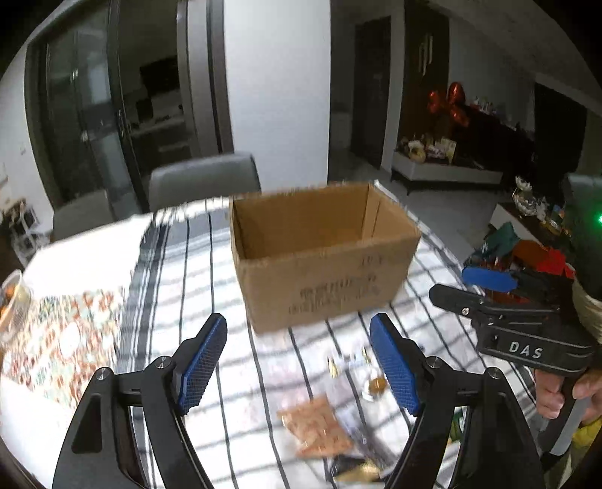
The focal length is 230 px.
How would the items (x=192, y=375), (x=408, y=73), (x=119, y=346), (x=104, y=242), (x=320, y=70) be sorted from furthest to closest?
(x=408, y=73)
(x=320, y=70)
(x=104, y=242)
(x=119, y=346)
(x=192, y=375)

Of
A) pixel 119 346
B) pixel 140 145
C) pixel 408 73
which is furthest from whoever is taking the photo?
pixel 140 145

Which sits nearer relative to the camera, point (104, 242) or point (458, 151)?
point (104, 242)

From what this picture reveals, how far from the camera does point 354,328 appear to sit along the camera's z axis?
0.34 metres

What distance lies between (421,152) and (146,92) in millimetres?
3734

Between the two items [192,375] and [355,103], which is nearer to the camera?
[192,375]

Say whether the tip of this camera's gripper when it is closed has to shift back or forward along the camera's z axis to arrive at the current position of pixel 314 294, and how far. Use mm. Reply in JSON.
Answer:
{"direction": "forward", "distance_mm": 154}

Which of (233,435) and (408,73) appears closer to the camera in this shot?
(233,435)

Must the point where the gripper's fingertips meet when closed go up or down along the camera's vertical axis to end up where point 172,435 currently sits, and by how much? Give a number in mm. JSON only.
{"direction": "down", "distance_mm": 18}

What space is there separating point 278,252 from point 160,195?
49.6 cm

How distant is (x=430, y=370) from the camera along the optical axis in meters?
0.07

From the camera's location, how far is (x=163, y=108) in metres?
2.48

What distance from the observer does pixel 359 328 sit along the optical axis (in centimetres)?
33.4

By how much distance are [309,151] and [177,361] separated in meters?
1.47

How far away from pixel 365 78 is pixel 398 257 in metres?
3.22

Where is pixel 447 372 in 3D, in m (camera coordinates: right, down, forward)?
(0.057, 0.045, 0.066)

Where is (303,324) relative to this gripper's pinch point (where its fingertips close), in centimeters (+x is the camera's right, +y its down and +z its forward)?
(0.8, 6.6, 20.2)

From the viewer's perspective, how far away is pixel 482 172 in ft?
7.08

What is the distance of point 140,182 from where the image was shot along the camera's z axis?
4.212 feet

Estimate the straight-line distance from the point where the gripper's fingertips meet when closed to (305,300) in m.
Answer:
0.16

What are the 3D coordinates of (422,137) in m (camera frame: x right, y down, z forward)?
(1.406, -1.344, 2.090)

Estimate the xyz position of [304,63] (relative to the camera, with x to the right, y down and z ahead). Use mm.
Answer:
(35, -1076, 961)

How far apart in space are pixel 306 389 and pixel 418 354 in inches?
9.15

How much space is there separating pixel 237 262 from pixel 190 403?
0.17m

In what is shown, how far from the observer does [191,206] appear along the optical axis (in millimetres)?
622

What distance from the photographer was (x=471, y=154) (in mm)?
2158

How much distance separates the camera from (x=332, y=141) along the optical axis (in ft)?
10.60
